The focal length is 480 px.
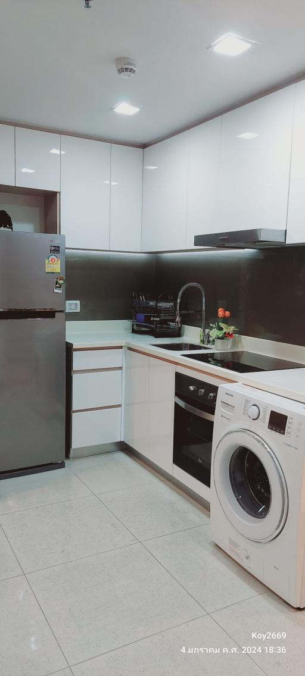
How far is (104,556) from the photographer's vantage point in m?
2.31

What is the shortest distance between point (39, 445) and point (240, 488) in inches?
61.3

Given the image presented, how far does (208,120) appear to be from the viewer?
311 cm

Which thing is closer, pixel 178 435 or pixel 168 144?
pixel 178 435

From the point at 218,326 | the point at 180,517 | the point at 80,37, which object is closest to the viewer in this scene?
the point at 80,37

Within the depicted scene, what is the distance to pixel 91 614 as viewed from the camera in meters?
1.92

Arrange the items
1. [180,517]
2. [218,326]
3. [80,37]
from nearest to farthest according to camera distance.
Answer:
1. [80,37]
2. [180,517]
3. [218,326]

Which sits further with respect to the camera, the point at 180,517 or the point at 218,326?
the point at 218,326

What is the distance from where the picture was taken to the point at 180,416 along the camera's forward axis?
2.89 metres

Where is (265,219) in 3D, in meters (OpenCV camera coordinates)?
(0.62, -0.64, 2.61)

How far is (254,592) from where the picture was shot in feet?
6.81

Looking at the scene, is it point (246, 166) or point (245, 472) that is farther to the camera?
point (246, 166)

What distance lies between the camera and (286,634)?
183cm

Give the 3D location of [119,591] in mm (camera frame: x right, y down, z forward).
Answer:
(-142, 1091, 2059)

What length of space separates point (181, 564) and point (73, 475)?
1.19 m

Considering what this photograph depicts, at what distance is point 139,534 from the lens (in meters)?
2.52

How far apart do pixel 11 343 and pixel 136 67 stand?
1751 millimetres

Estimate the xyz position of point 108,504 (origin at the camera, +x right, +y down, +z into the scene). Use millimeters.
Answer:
(-258, 986, 2828)

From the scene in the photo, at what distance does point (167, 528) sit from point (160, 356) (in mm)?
1031

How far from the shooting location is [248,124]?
274 centimetres

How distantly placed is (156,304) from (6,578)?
235 centimetres

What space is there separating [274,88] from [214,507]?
2.22 metres

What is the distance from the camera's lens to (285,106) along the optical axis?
2475 mm
